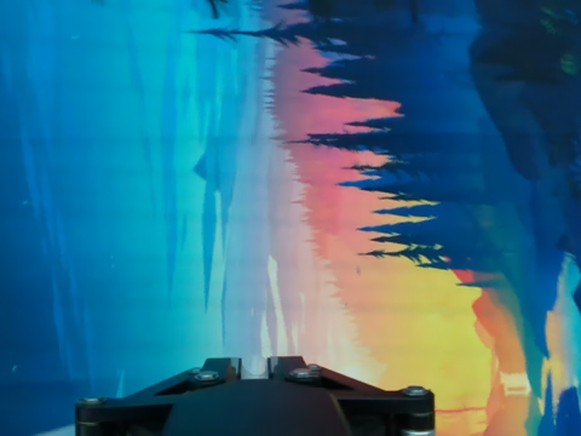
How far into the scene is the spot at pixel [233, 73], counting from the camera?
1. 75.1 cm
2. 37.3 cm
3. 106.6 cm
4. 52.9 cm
4.
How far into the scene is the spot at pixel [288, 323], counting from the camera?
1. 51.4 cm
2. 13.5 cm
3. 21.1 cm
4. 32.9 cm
1.
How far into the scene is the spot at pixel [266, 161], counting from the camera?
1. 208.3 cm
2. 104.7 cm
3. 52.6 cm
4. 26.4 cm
3.
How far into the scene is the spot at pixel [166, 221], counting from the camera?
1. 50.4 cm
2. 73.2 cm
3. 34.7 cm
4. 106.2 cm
1.
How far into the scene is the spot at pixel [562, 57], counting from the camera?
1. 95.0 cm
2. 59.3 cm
2.
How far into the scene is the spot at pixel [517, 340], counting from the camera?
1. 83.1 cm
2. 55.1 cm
2.
